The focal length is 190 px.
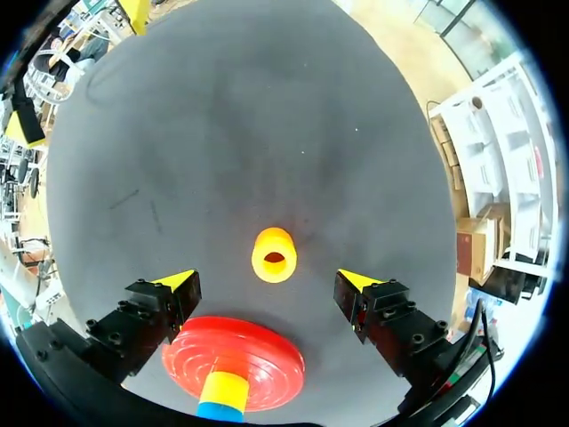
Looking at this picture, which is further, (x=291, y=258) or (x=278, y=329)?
(x=278, y=329)

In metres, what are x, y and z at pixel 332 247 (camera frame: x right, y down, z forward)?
(0.050, 0.035, 0.155)

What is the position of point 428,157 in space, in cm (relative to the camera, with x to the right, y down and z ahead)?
(17.1, -5.7, 15.1)

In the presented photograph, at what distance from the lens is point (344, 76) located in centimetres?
15.4

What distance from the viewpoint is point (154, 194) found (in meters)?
0.159

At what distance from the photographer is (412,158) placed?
0.152 metres

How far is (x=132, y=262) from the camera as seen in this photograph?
16.0cm

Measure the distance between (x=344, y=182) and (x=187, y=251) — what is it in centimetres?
15.5

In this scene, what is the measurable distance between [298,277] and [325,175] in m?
0.091

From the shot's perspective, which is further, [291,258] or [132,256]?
[132,256]

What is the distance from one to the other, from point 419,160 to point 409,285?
0.441ft

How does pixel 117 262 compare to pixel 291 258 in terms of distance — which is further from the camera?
pixel 117 262

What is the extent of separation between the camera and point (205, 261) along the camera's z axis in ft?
0.519

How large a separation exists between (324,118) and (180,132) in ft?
0.459

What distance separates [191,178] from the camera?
0.519 ft

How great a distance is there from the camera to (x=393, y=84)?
0.152 metres

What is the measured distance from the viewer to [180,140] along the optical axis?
159 mm

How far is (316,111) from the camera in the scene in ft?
0.509

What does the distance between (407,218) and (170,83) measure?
11.74 inches

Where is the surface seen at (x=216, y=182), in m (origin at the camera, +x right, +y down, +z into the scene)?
(-0.050, -0.022, 0.158)

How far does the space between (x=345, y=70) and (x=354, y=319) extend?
0.732ft
